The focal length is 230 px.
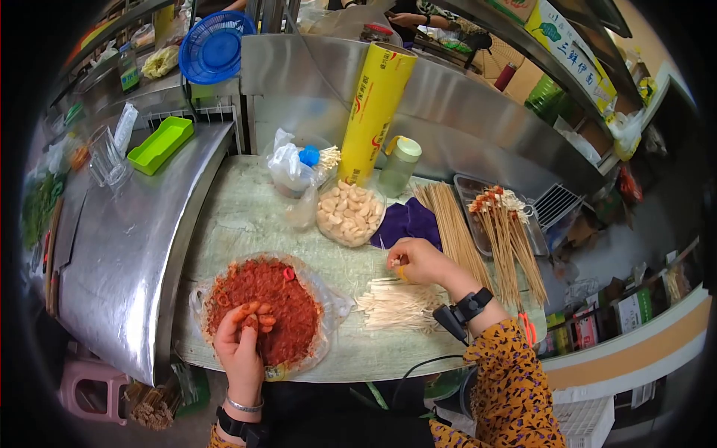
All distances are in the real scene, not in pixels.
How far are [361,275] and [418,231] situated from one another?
18.0cm

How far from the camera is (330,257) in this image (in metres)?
0.473

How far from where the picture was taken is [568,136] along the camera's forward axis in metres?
0.620

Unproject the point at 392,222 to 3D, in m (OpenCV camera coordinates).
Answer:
(0.056, -0.036, 0.556)

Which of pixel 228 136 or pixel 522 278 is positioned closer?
pixel 228 136

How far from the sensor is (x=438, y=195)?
617mm

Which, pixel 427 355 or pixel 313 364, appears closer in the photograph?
pixel 313 364

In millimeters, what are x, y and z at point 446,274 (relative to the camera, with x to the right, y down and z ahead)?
(124, 61, 354)

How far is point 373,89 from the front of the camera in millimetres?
338

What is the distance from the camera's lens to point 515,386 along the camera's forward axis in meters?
0.217

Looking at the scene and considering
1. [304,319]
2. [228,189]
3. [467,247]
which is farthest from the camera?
[467,247]

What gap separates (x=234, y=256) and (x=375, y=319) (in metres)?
0.312

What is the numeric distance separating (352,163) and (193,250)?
40.3 cm

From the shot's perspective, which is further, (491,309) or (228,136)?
(228,136)

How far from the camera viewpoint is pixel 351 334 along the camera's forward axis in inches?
15.84

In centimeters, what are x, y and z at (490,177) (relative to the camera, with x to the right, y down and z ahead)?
(45.6, -22.5, 76.4)

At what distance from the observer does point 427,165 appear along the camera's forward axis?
28.54 inches

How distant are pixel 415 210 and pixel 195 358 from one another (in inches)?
23.51

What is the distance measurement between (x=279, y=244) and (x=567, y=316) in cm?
210.0

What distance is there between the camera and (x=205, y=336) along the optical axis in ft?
0.894

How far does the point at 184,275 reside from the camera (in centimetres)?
35.4

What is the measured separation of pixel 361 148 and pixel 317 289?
29.5cm

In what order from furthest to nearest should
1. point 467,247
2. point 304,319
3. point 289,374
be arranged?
point 467,247 > point 304,319 > point 289,374
